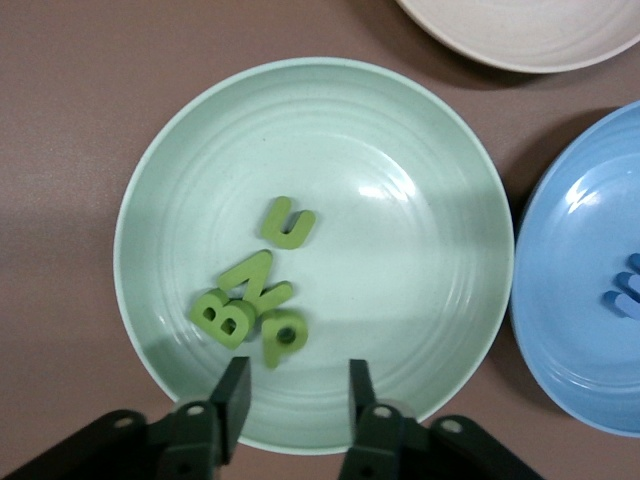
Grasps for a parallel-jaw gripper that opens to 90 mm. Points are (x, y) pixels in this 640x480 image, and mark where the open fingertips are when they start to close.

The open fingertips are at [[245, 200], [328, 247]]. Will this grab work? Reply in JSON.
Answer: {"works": true}

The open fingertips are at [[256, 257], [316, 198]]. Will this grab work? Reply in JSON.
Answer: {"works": false, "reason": "blocked"}

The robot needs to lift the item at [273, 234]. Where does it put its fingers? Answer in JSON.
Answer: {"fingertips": [[250, 201], [324, 246]]}

